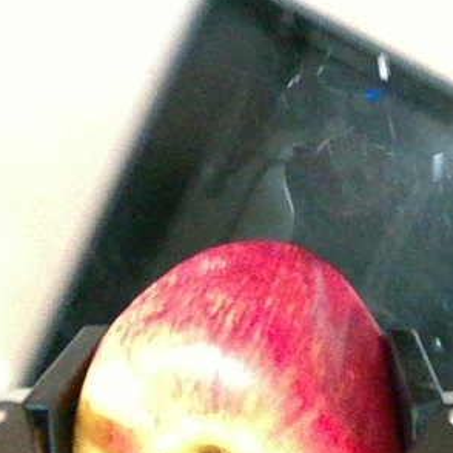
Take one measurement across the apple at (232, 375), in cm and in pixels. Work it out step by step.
Real size ≈ 6.4 cm
Edge pixels: (87, 375), (389, 375)
Size in the image = 389 - 87 = 302 px
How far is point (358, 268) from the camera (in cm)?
31.7
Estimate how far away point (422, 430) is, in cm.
10.7
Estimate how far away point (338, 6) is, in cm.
30.3
